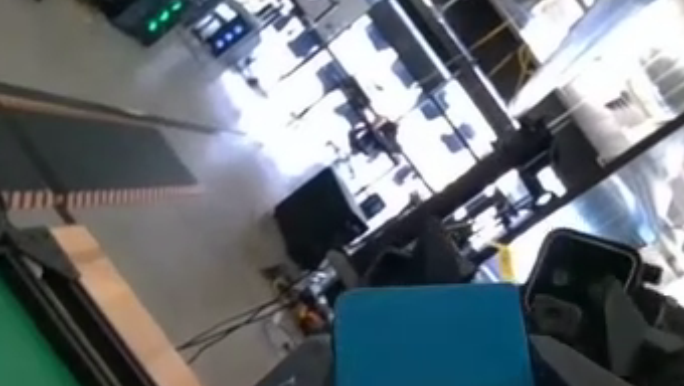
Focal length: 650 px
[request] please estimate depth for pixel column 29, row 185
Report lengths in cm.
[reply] 233.0 centimeters
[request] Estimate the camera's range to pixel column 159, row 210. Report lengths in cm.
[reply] 310.4 centimeters
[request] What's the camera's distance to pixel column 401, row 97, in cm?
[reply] 489.0 centimeters
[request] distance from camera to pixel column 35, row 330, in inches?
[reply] 21.6 inches
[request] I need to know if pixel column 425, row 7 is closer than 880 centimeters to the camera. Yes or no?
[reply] yes
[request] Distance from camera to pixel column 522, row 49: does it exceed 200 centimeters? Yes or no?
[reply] yes
